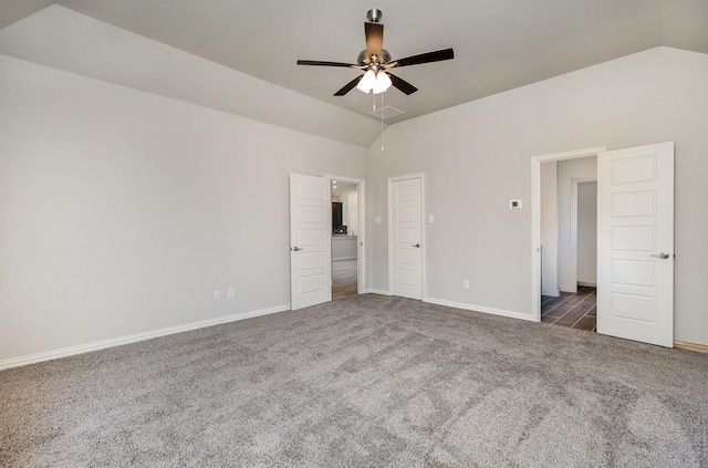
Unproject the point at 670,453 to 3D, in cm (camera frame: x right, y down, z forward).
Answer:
(179, 124, 174)

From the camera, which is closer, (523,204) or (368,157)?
(523,204)

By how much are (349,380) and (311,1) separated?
3126 mm

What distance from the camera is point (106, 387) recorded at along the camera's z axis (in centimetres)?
253

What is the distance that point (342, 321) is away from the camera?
13.9 ft

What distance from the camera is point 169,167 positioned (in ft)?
12.4

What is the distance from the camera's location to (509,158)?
437cm

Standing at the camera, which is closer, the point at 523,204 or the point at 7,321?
the point at 7,321

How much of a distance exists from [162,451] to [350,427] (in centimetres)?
111

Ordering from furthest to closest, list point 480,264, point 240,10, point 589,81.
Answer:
point 480,264 > point 589,81 > point 240,10

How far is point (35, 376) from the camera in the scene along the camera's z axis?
2721 mm

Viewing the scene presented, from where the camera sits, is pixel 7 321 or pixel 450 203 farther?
pixel 450 203

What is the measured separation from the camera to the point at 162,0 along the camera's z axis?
248 centimetres

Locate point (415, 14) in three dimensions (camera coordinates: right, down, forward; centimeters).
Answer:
(53, -188, 266)

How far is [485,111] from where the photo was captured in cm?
454

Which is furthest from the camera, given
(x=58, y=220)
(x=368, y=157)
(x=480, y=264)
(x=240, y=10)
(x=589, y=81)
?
(x=368, y=157)

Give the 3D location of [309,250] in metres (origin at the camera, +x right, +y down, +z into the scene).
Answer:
(-0.75, 0.28, 5.18)

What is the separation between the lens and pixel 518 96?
166 inches

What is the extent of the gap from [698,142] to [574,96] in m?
1.27

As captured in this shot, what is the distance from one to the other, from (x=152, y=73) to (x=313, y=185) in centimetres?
257

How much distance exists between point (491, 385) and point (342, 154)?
14.5ft

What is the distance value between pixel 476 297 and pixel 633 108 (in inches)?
116

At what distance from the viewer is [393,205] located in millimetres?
5809
